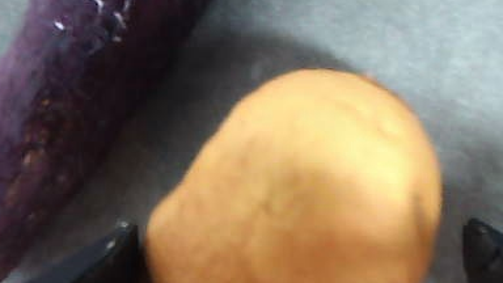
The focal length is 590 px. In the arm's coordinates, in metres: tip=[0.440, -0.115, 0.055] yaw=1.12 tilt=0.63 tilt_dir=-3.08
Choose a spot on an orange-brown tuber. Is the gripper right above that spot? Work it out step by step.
Orange-brown tuber: at (286, 240)
Going straight down, the gripper lands at: (302, 241)
Offset right in the image ≈ 0.004 m
Offset up in the image ≈ 0.000 m
Image right, in the arm's axes = (cos(yaw), sin(yaw)) = (cos(1.12), sin(1.12)) = (0.436, 0.900)
Image up, in the arm's axes = (-sin(yaw), cos(yaw)) = (-0.900, 0.436)
Move = offset right × image right + offset up × image up = 0.004 × (0.436, 0.900) + 0.000 × (-0.900, 0.436) = (0.002, 0.004) m
New position = tip + move = (0.440, -0.115) + (0.002, 0.004) = (0.442, -0.111) m
Length of the move = √(0.002² + 0.004²) = 0.004 m
Lined up (within 0.02 m)? 0.004 < 0.02, so yes
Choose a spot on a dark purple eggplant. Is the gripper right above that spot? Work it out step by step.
Dark purple eggplant: at (85, 56)
Going straight down, the gripper lands at: (302, 241)
Offset right in the image ≈ -0.063 m
Offset up in the image ≈ 0.050 m
Image right, in the arm's axes = (cos(yaw), sin(yaw)) = (cos(1.12), sin(1.12)) = (0.436, 0.900)
Image up, in the arm's axes = (-sin(yaw), cos(yaw)) = (-0.900, 0.436)
Move = offset right × image right + offset up × image up = -0.063 × (0.436, 0.900) + 0.050 × (-0.900, 0.436) = (-0.072, -0.035) m
New position = tip + move = (0.440, -0.115) + (-0.072, -0.035) = (0.368, -0.150) m
Length of the move = √((-0.072)² + (-0.035)²) = 0.080 m
Lined up (within 0.02 m)? 0.080 ≥ 0.02, so no
